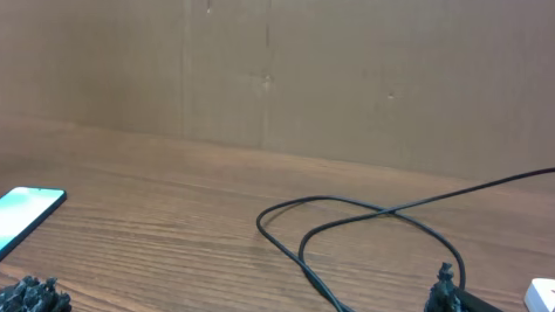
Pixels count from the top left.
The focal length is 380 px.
Can you see a cardboard wall?
Answer: Yes.
depth of point (76,235)
(in inches) Round it. Digits only.
Answer: 16
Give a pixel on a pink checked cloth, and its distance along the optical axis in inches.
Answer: Pink checked cloth not found.
